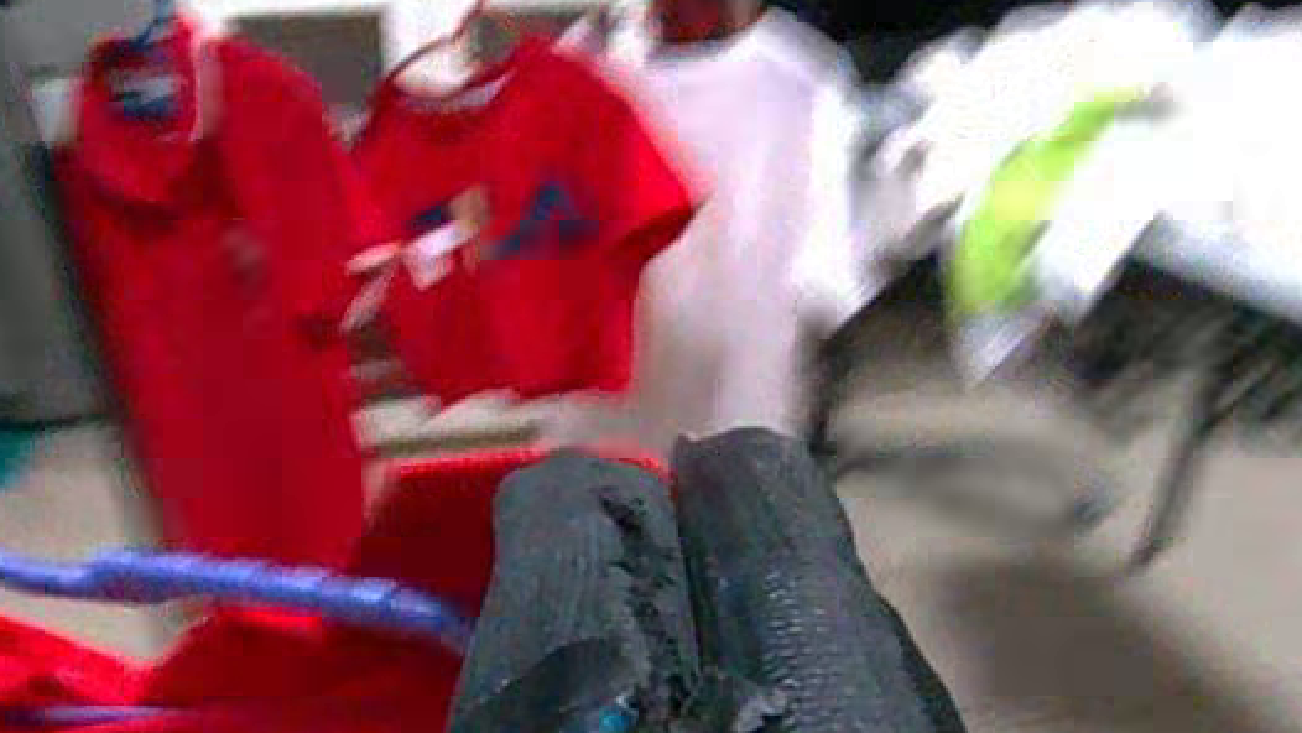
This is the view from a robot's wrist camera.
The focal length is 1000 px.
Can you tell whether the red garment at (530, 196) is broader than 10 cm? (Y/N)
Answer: Y
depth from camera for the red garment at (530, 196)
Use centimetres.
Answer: approx. 93.7 cm
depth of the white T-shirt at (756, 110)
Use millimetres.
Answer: approx. 952 mm
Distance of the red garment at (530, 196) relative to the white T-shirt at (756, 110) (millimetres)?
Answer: approx. 232 mm
